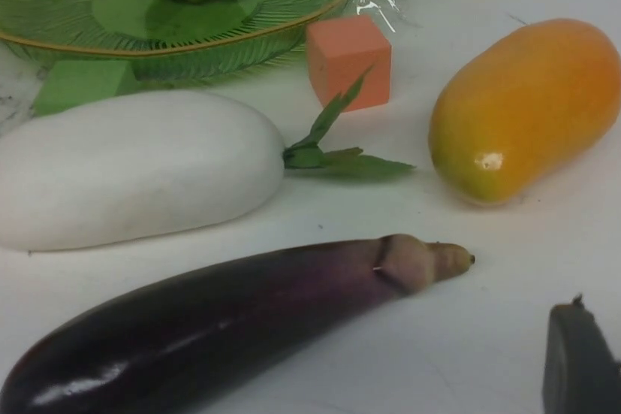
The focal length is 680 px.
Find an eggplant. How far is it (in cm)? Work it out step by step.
Position in the image: (207, 335)
Edge pixels: (167, 279), (227, 390)
Size in pixels = sqrt((227 - 167)^2 + (390 - 279)^2) = 126 px
Physical size ≈ 4.0 cm
Depth = focal length * physical size / size in pixels = 680 * 4.0 / 126 = 21.6 cm
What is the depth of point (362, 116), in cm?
35.2
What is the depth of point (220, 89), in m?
0.367
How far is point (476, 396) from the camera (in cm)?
23.7
